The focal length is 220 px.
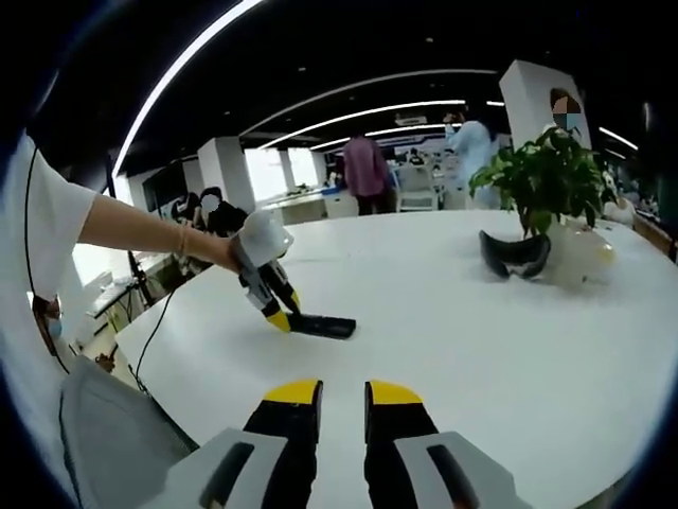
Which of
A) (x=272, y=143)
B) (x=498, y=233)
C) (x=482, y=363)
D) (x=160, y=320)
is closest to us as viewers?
(x=482, y=363)

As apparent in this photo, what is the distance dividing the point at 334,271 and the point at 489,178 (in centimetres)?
47.8

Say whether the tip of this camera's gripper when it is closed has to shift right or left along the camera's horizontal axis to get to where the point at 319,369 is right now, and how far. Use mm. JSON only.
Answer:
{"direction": "left", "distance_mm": 41}

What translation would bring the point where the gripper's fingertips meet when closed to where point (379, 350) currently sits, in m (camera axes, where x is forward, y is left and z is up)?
(0.177, -0.045, -0.059)

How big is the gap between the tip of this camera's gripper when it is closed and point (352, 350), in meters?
0.199

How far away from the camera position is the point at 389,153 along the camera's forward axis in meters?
4.361

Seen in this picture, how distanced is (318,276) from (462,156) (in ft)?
4.883

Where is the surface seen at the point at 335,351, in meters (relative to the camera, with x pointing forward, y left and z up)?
(0.321, 0.008, -0.121)

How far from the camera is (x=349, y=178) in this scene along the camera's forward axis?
2220 mm

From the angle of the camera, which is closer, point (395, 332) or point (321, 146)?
point (395, 332)

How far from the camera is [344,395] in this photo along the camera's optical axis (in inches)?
9.66

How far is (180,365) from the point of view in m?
0.325

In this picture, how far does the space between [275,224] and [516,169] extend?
0.491 meters

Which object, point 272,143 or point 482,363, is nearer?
point 482,363

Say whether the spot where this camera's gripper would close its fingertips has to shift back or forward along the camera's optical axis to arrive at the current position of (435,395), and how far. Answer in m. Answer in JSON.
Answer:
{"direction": "forward", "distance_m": 0.087}

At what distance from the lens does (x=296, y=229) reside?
118.1cm

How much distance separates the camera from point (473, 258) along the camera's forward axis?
496 millimetres

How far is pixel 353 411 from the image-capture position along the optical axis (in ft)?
0.725

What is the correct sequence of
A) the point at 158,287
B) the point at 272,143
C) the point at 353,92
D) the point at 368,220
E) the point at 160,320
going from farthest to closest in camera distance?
the point at 272,143 → the point at 353,92 → the point at 158,287 → the point at 368,220 → the point at 160,320

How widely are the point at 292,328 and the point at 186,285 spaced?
63.6cm

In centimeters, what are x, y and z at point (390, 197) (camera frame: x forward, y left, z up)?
(230.7, -54.5, 79.4)

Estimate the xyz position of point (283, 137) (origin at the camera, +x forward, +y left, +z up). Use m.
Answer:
(3.834, 1.147, 2.690)

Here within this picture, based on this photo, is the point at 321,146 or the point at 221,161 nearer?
the point at 221,161

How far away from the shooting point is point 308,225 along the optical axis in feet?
3.949

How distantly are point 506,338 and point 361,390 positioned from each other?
223 millimetres

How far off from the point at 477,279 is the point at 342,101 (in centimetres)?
367.9

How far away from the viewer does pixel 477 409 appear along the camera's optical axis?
6.97 inches
